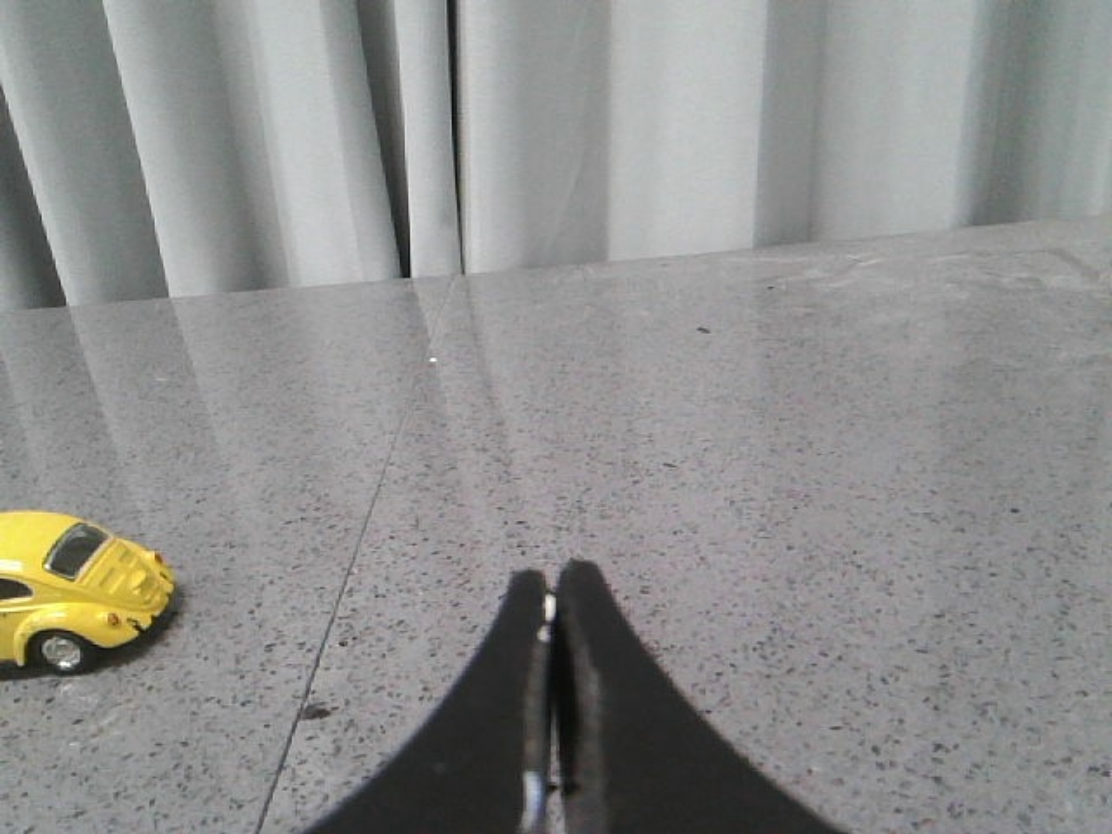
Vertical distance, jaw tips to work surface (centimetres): 9.4
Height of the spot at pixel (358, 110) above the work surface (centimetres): 13.0
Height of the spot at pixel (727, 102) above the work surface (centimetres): 11.3
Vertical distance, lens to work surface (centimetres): 16.9
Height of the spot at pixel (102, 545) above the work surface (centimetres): 3.0
